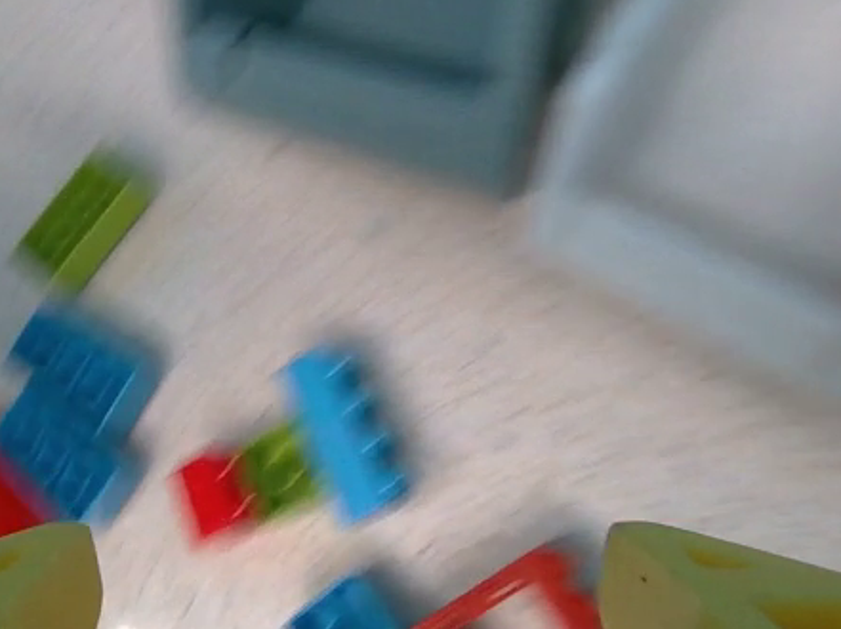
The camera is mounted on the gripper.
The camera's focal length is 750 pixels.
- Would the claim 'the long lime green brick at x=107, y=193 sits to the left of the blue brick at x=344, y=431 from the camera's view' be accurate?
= yes
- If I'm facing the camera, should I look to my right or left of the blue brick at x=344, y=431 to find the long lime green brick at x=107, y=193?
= right
